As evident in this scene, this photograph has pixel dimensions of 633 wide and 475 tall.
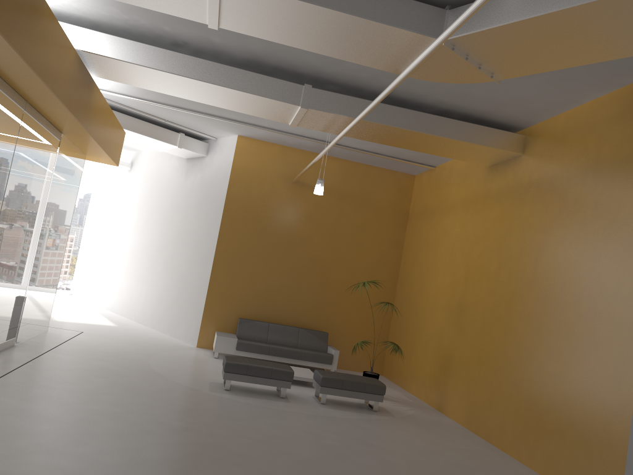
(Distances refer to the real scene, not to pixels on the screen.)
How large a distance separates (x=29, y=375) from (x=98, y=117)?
3.98 meters

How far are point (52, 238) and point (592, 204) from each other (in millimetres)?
8056

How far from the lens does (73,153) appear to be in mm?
9339

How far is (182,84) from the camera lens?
7432mm

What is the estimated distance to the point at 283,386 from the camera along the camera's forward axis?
7.89m

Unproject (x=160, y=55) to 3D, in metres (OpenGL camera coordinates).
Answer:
(-2.01, 2.35, -7.06)

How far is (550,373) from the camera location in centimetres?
648

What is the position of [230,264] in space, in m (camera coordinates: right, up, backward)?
(-1.79, -0.56, -11.43)

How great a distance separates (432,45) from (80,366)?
20.4ft

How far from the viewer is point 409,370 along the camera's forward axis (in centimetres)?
1056

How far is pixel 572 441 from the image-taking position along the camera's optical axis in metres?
5.90

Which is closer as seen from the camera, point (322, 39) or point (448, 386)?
point (322, 39)

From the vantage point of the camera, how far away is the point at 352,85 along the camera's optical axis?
7.64 metres

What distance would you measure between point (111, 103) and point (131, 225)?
185 inches

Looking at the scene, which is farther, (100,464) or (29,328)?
(29,328)

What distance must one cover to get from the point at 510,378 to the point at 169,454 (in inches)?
180

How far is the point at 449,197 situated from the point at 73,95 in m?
6.60

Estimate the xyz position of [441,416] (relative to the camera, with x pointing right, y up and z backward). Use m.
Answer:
(1.98, -2.83, -8.67)

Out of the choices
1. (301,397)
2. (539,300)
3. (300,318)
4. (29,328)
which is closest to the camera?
(539,300)

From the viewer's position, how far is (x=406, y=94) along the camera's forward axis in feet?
25.0

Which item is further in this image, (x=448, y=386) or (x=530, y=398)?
(x=448, y=386)

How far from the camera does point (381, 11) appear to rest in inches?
195

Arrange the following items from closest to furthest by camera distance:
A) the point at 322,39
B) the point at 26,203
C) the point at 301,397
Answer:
the point at 322,39
the point at 26,203
the point at 301,397
